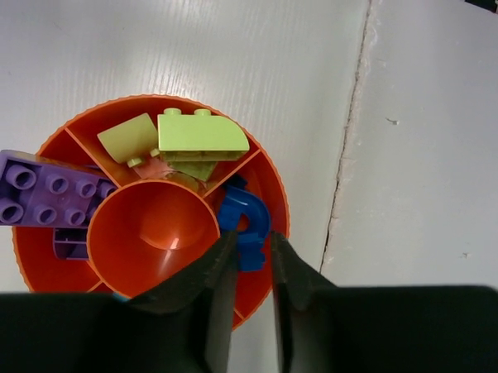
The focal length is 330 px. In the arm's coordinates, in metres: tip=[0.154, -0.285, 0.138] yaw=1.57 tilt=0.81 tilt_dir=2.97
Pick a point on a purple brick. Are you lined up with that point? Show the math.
Purple brick: at (48, 193)
Going straight down, the gripper lands at: (237, 216)
Error right in the picture ≈ -0.096 m
Error up in the picture ≈ 0.021 m
Picture right, in the arm's axes = (cos(yaw), sin(yaw)) = (cos(1.57), sin(1.57)) = (0.001, 1.000)
Picture up, in the arm's axes = (-sin(yaw), cos(yaw)) = (-1.000, 0.001)
Move = error right · picture right + error up · picture up = -0.096 · (0.001, 1.000) + 0.021 · (-1.000, 0.001) = (-0.021, -0.096) m
Target = tip + move = (0.154, -0.285) + (-0.021, -0.096) = (0.133, -0.381) m
Distance to move = √((-0.021)² + (-0.096)²) = 0.098 m
Lined up (within 0.02 m)? 0.098 ≥ 0.02, so no
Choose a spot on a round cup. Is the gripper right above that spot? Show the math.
Round cup: at (155, 225)
Going straight down, the gripper lands at: (237, 216)
Error right in the picture ≈ -0.061 m
Error up in the picture ≈ -0.008 m
Picture right, in the arm's axes = (cos(yaw), sin(yaw)) = (cos(1.57), sin(1.57)) = (0.001, 1.000)
Picture up, in the arm's axes = (-sin(yaw), cos(yaw)) = (-1.000, 0.001)
Move = error right · picture right + error up · picture up = -0.061 · (0.001, 1.000) + (-0.008) · (-1.000, 0.001) = (0.008, -0.061) m
Target = tip + move = (0.154, -0.285) + (0.008, -0.061) = (0.162, -0.346) m
Distance to move = √(0.008² + (-0.061)²) = 0.062 m
Lined up (within 0.02 m)? 0.062 ≥ 0.02, so no
